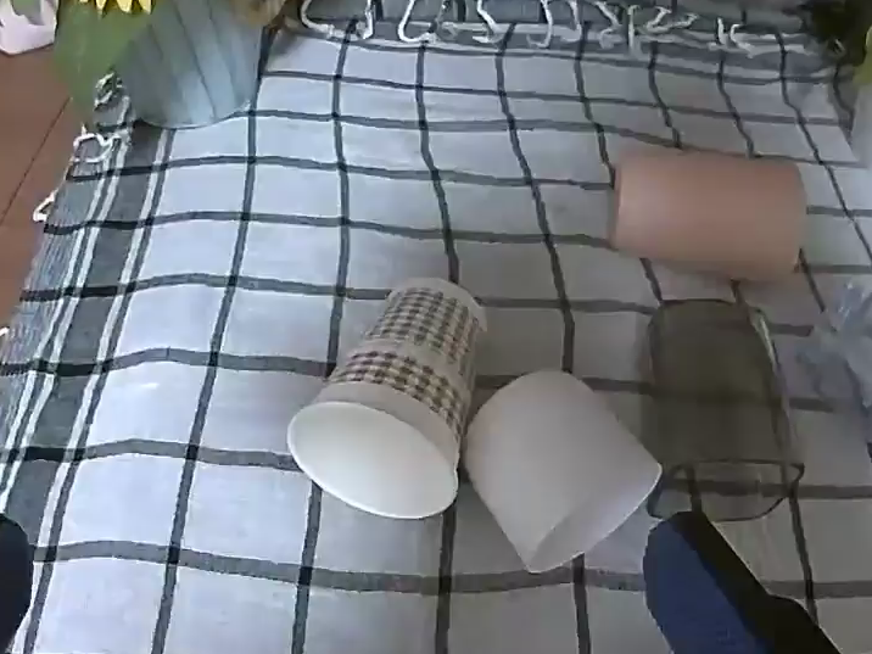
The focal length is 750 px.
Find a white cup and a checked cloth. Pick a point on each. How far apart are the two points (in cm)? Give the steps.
White cup: at (560, 467), depth ≈ 27.2 cm
Checked cloth: at (323, 649), depth ≈ 28.9 cm
Gap across the image ≈ 12.2 cm
Depth gap = 28.9 - 27.2 = 1.7 cm
Total distance = sqrt(gap across the image^2 + depth gap^2) = sqrt(12.2^2 + 1.7^2) = 12.3 cm
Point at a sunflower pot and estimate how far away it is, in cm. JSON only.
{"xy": [189, 52], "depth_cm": 46.3}
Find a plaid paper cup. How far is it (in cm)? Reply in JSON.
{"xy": [402, 387], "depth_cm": 29.5}
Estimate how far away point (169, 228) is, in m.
0.45
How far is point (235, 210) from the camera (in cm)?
45.9
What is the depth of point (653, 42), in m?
0.55
